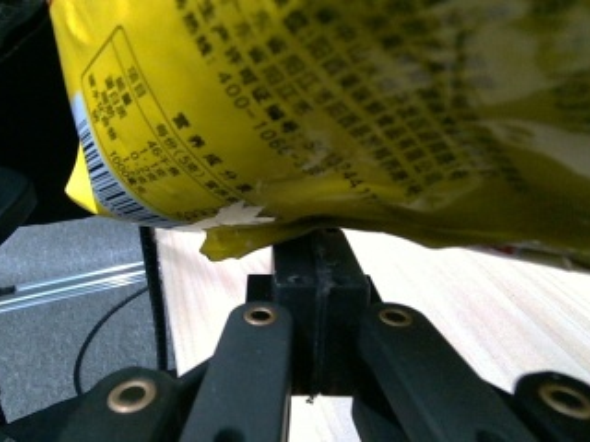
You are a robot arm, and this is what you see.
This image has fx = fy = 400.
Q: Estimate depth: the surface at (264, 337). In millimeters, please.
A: 66 mm
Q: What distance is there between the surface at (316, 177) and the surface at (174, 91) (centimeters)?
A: 3.1 cm
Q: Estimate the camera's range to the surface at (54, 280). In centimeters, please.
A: 110.7 cm
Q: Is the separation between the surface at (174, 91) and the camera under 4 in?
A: yes
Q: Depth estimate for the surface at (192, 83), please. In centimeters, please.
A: 6.5 cm
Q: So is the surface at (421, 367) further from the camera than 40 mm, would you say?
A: yes
